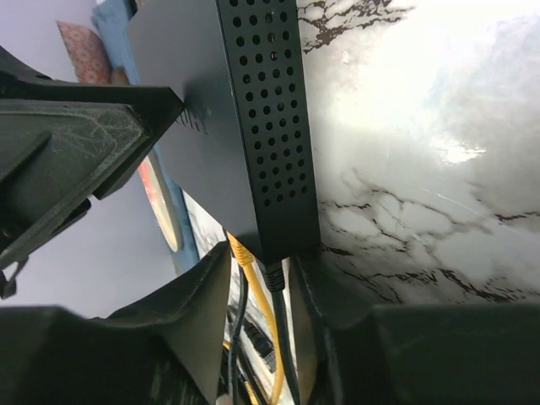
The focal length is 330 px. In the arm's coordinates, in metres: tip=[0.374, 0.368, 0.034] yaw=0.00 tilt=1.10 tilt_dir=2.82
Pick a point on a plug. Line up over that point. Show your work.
Plug: pixel (276, 275)
Going straight down, the gripper lands at: (284, 238)
Gap right in the picture ≈ 0.015 m, after correcting for the viewing angle (in raw pixels, the point is left of the landing spot)
Gap up in the picture ≈ -0.004 m
Picture right, in the arm's axes = (cos(yaw), sin(yaw)) = (cos(0.00), sin(0.00)) = (1.000, 0.000)
Picture up, in the arm's axes = (-sin(yaw), cos(yaw)) = (0.000, 1.000)
Move = gap right * picture right + gap up * picture up = 0.015 * (1.000, 0.000) + (-0.004) * (0.000, 1.000) = (0.015, -0.004) m
Target = tip + move = (0.374, 0.368) + (0.015, -0.004) = (0.389, 0.364) m
Length of the move = sqrt(0.015^2 + (-0.004)^2) = 0.016 m
Already lined up (within 0.02 m)? 0.016 < 0.02, so yes
